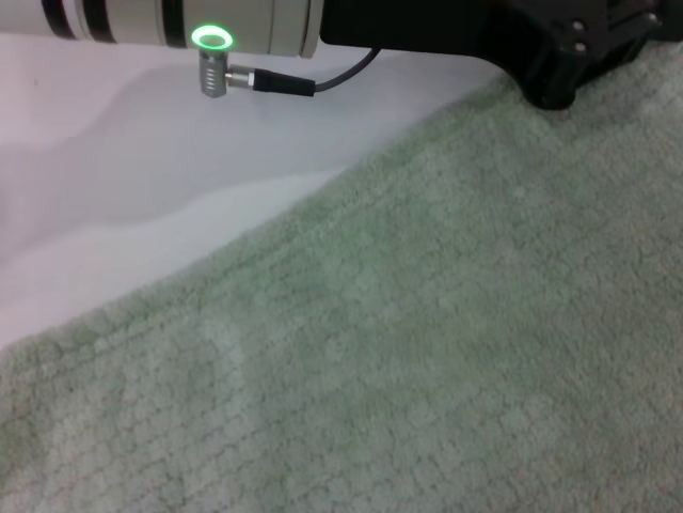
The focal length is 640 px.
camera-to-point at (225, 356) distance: 9 inches.
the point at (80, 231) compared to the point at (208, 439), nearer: The point at (208, 439).
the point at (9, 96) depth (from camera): 14 inches.
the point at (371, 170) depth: 10 inches.
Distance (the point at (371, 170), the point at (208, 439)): 5 inches.
